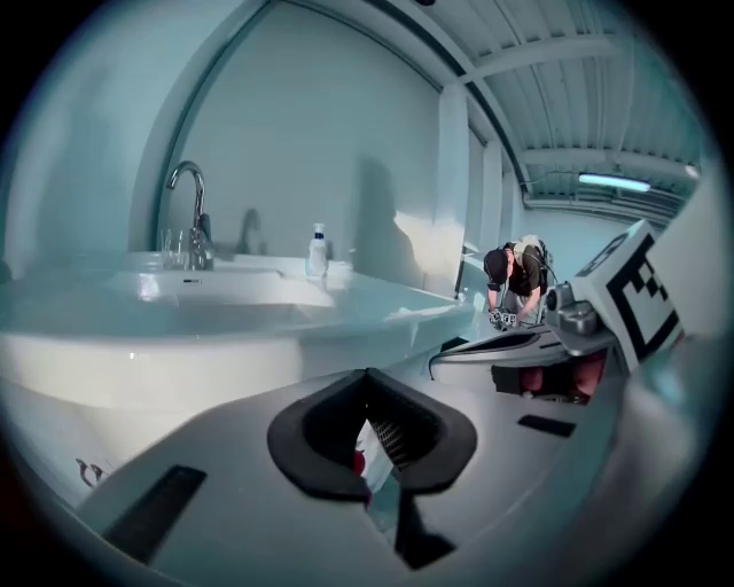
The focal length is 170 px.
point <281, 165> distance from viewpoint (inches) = 21.1
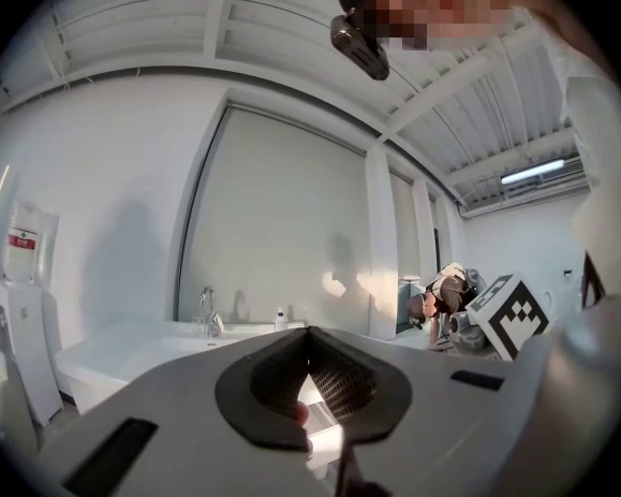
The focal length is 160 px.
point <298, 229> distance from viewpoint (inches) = 46.2
